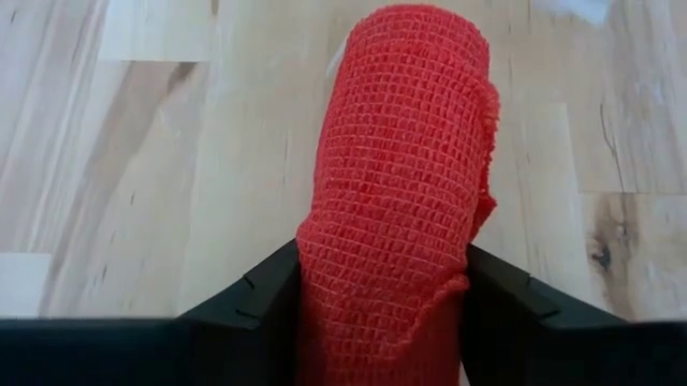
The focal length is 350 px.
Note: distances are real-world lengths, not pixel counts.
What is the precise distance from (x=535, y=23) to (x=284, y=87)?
97 mm

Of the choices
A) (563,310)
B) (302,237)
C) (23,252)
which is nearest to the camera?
(563,310)

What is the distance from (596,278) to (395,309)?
0.080 m

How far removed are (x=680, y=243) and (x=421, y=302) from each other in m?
0.102

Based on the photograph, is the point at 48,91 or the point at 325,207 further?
the point at 48,91

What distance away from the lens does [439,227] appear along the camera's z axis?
0.246ft

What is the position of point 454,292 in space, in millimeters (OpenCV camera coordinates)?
(25, 22, 76)

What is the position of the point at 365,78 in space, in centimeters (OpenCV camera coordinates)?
(0.6, -2.6, 8.1)

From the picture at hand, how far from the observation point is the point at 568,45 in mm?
128

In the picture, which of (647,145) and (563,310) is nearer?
(563,310)

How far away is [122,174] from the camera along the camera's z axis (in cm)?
11.7

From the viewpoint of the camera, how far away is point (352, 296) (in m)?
0.073

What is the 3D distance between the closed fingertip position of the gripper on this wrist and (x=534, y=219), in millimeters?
54

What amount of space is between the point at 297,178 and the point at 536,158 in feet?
0.270

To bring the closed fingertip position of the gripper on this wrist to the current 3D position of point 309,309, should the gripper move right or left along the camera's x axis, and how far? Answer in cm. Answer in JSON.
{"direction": "left", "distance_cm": 1.8}

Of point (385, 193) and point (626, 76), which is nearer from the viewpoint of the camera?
point (385, 193)

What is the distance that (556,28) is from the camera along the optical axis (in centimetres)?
13.0

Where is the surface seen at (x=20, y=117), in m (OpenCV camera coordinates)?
(-0.113, -0.026, 0.120)

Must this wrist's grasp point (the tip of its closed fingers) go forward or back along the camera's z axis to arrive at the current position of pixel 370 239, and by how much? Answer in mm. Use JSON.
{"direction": "back", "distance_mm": 35}

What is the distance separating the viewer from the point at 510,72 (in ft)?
0.414

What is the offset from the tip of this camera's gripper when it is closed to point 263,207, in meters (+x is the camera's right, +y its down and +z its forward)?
(-0.036, -0.013, 0.006)

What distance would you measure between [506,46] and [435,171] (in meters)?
0.083

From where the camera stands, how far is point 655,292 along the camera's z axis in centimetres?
10.9

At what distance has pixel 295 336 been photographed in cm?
7.9

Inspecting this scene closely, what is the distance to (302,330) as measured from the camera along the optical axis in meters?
0.078

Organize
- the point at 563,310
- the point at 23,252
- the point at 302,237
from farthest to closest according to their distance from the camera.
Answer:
the point at 23,252, the point at 302,237, the point at 563,310

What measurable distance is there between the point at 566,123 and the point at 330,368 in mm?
113
